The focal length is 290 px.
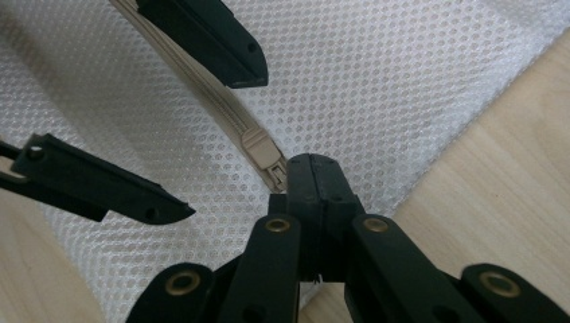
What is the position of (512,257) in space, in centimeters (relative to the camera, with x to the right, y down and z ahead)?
(8.2, 3.4, 10.3)

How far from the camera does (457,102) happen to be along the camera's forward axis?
0.377 feet

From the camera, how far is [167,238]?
109mm

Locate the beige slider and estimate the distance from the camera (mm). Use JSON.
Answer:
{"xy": [264, 156], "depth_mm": 113}

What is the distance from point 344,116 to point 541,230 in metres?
0.08

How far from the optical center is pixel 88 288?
11.5 centimetres

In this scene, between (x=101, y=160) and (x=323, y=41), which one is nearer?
(x=101, y=160)

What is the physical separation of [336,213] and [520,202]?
3.43 inches

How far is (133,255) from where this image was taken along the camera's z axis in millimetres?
113

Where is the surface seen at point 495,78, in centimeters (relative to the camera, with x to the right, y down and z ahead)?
(8.4, -3.3, 11.6)

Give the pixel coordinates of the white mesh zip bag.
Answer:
[403, 86]

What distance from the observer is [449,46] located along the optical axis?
120 millimetres

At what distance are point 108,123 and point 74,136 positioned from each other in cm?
1.6

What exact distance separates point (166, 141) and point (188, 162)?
0.01m

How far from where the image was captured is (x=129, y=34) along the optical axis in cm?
13.5

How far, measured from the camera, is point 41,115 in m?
0.13

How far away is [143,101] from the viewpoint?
0.13 metres

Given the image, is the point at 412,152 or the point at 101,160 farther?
the point at 412,152
